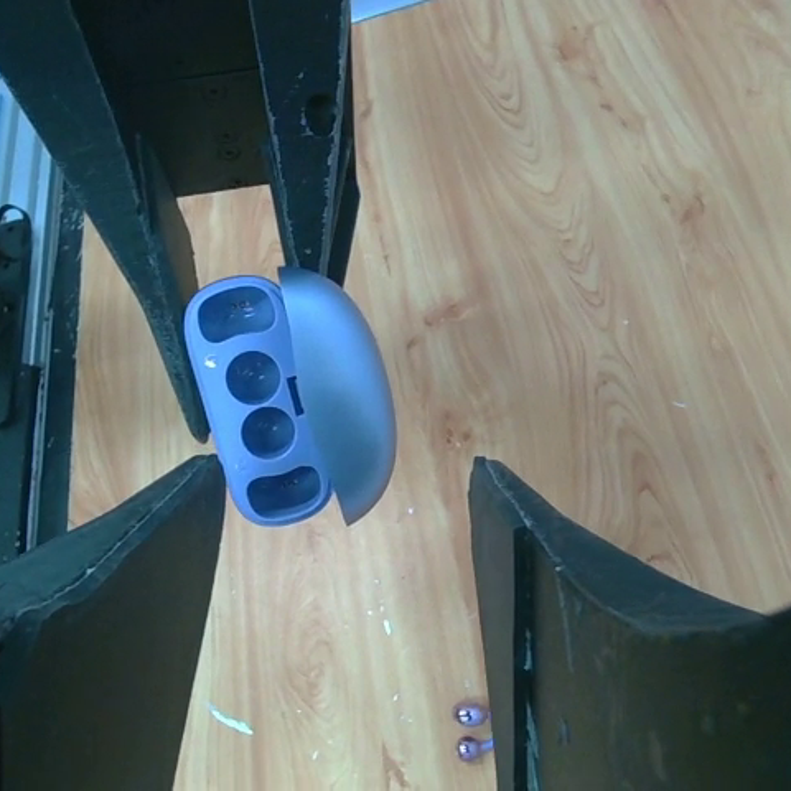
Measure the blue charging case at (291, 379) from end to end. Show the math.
Real size ≈ 5.6 cm
Endpoints: (262, 278), (327, 501)
Size in pixels = √((327 - 262)² + (501 - 278)²) = 232 px
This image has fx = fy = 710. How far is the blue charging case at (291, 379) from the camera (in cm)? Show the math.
Depth = focal length · real size / size in pixels = 710 · 5.6 / 232 = 17.1 cm
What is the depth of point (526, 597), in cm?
8.8
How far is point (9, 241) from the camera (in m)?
0.607
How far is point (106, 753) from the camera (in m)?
0.086
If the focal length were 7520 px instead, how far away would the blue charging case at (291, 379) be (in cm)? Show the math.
Depth = focal length · real size / size in pixels = 7520 · 5.6 / 232 = 181.5 cm
